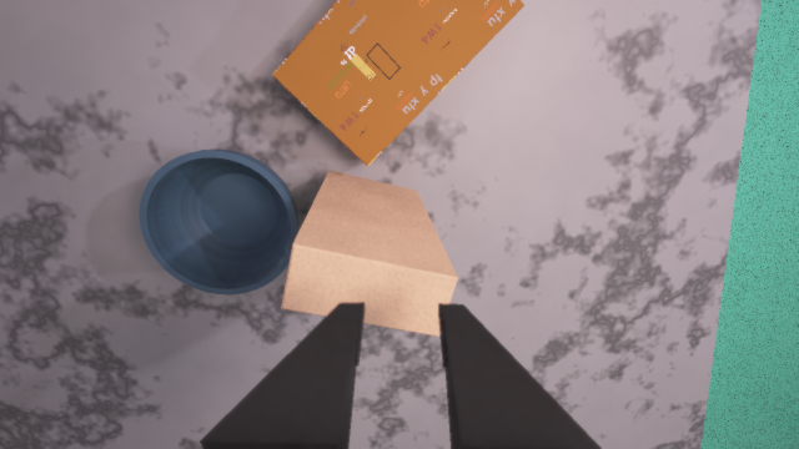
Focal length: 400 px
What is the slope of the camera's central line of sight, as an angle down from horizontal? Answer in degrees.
71 degrees
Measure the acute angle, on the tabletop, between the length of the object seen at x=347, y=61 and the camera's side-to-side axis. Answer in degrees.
45 degrees
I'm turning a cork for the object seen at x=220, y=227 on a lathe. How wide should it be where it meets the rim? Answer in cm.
9.4 cm
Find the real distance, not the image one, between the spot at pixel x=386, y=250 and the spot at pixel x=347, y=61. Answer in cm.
14.4 cm
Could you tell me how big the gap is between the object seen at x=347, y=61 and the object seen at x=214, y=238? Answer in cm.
4.7 cm
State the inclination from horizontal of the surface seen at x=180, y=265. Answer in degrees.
83 degrees
